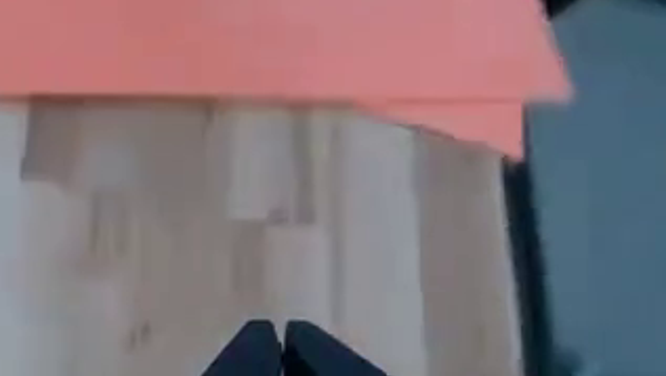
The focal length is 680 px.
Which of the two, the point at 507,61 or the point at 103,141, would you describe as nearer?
the point at 103,141

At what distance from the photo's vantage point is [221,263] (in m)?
0.284

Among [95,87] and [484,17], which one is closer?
[95,87]

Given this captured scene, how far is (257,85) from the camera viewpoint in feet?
1.074

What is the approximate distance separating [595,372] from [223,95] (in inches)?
8.79

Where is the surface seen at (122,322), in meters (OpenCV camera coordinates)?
(-0.082, 0.053, 0.256)

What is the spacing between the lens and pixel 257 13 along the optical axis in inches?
13.54

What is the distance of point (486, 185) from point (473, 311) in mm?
69

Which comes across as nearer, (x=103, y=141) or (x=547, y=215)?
(x=103, y=141)

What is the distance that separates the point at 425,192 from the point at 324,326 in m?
0.092

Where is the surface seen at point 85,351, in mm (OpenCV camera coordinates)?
(-94, 62, 245)

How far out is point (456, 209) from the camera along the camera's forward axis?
0.352 meters

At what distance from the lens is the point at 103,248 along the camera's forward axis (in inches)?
10.38

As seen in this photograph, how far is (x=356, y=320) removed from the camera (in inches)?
11.92

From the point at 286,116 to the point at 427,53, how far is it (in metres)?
0.098

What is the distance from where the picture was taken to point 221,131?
309 millimetres

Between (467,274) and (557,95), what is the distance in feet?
0.454

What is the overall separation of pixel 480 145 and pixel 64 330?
9.14 inches

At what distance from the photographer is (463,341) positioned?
12.73 inches

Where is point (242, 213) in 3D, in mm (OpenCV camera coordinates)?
(-40, 11, 298)

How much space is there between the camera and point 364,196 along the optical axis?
33.0cm
